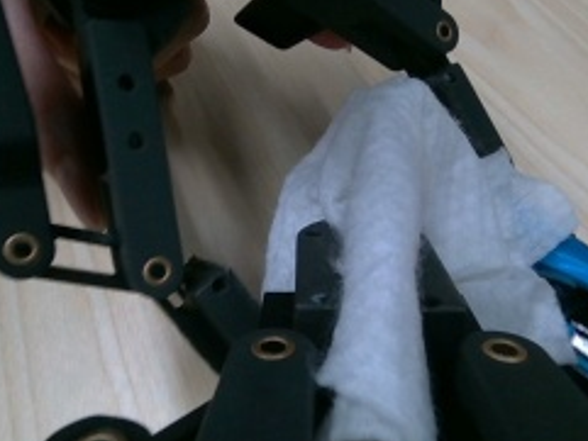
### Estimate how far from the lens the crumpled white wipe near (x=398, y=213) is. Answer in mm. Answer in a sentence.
The z-distance from the camera to the crumpled white wipe near (x=398, y=213) is 82 millimeters.

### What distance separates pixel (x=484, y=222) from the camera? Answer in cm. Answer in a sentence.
Along the camera's viewing axis, pixel (x=484, y=222) is 9.0 centimeters out.

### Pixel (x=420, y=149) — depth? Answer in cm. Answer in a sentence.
Along the camera's viewing axis, pixel (x=420, y=149) is 9.3 centimeters out.

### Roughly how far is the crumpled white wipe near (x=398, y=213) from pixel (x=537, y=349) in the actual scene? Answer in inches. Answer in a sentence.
distance from the crumpled white wipe near (x=398, y=213) to pixel (x=537, y=349) is roughly 1.1 inches

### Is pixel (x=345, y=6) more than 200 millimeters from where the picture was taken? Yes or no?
No.

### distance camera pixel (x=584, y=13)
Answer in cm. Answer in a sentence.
Pixel (x=584, y=13) appears at a camera distance of 20.0 centimeters.

